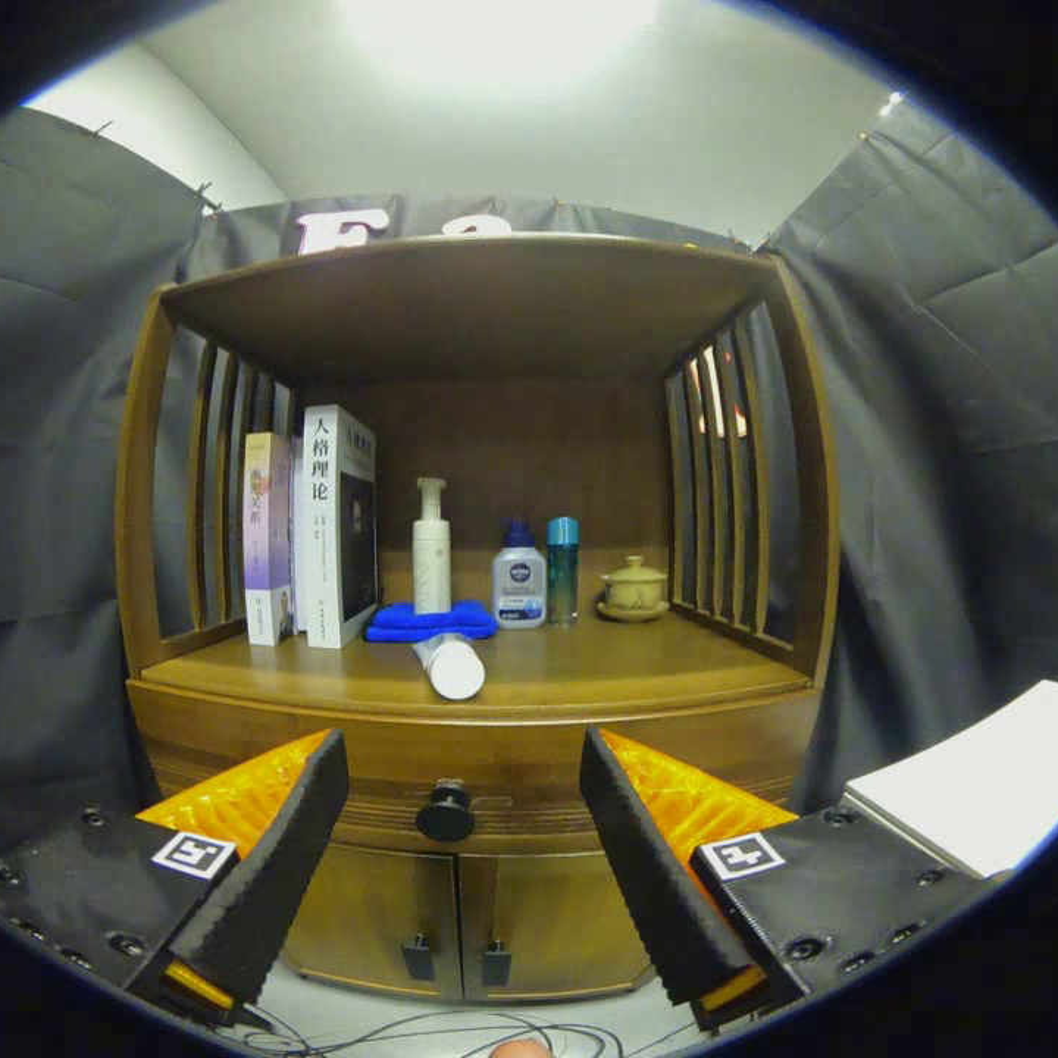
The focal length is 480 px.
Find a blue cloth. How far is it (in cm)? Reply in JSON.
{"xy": [401, 626], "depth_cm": 48.0}
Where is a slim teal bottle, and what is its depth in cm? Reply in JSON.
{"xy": [565, 534], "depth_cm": 54.1}
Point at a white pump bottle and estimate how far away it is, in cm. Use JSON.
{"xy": [428, 531], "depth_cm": 54.2}
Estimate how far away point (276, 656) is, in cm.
40.6
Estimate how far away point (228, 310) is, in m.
0.374
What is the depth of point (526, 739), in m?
0.283
